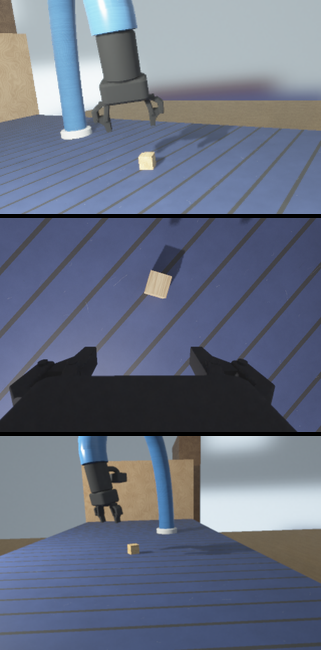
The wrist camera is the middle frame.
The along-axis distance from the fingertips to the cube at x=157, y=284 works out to 7.7 cm.
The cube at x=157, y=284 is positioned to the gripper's right.
